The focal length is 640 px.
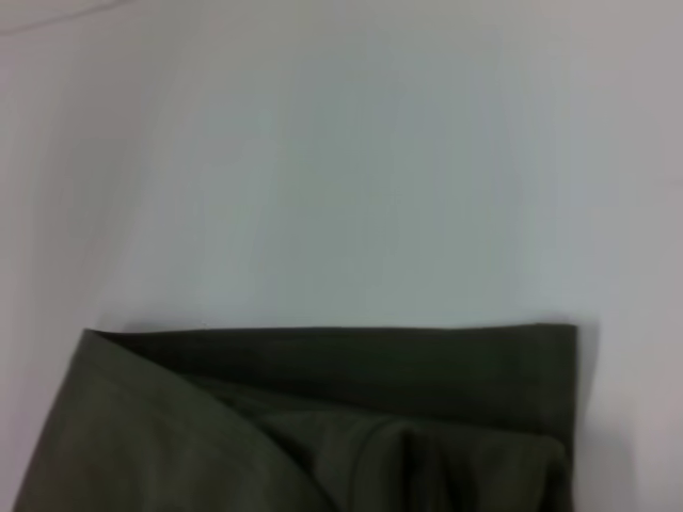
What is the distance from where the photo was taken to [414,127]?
29.0cm

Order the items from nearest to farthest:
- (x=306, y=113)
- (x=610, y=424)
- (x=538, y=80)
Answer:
(x=610, y=424)
(x=538, y=80)
(x=306, y=113)

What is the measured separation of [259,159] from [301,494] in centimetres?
16.8

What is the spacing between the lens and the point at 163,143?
1.204 ft

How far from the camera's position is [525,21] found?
0.916ft

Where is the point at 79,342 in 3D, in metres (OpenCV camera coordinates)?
(-0.137, 0.043, 0.332)

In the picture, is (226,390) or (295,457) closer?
(295,457)

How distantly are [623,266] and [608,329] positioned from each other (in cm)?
2.3

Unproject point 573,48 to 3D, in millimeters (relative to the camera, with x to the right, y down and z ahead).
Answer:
(92, -85, 265)

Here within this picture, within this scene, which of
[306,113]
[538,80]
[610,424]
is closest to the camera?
[610,424]

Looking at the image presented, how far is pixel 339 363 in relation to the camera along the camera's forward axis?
0.271 m

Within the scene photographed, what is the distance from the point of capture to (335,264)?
0.289m

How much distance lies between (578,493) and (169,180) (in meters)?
0.254

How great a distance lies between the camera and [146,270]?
34.4 cm

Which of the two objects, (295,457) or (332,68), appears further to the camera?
(332,68)

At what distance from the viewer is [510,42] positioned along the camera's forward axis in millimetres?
280

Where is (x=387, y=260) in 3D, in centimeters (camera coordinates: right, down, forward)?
(1.7, 0.1, 27.7)

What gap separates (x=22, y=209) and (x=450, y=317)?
296 millimetres

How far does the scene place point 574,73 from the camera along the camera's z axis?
0.262m

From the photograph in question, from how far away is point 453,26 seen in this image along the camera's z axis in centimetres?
29.7

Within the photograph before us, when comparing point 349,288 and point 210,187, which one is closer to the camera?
point 349,288

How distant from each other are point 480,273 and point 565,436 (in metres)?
0.068

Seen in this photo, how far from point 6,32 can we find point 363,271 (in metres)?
0.383
